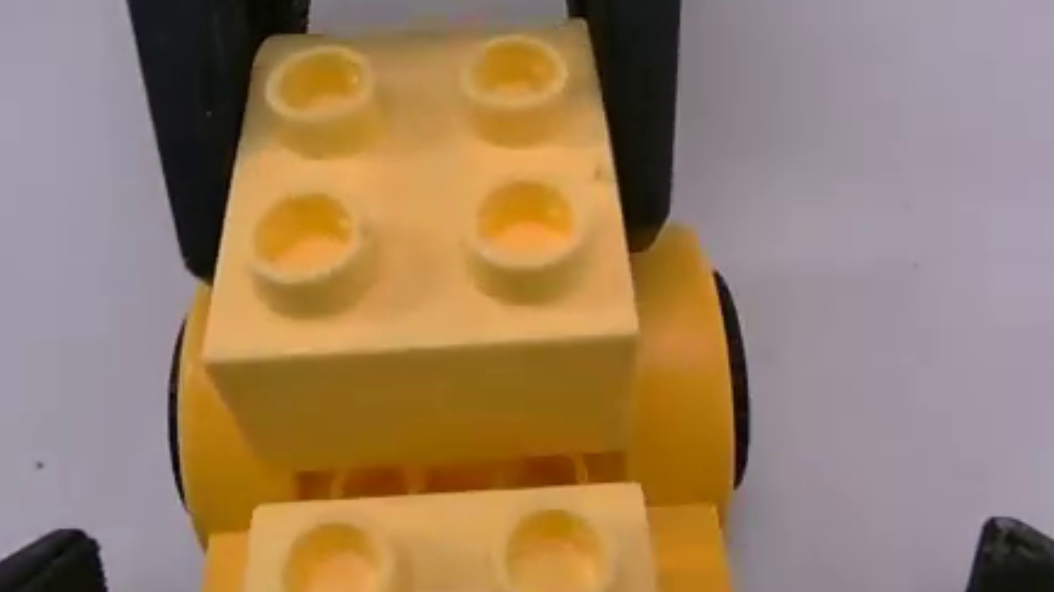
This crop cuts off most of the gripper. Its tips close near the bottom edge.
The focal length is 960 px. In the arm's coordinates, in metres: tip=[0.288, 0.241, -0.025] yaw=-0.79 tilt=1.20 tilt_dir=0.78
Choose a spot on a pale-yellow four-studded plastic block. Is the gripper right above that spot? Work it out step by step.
Pale-yellow four-studded plastic block: at (421, 326)
Where the gripper would land: (534, 578)
Error right in the image ≈ -0.009 m
Error up in the image ≈ 0.006 m
Image right, in the arm's axes = (cos(yaw), sin(yaw)) = (cos(-0.79), sin(-0.79)) = (0.704, -0.710)
Image up, in the arm's axes = (-sin(yaw), cos(yaw)) = (0.710, 0.704)
Move = error right * image right + error up * image up = -0.009 * (0.704, -0.710) + 0.006 * (0.710, 0.704) = (-0.002, 0.011) m
Goal = tip + move = (0.288, 0.241) + (-0.002, 0.011) = (0.286, 0.252) m
Distance to move = sqrt((-0.002)^2 + 0.011^2) = 0.011 m
Lined up (within 0.02 m)? 0.011 < 0.02, so yes
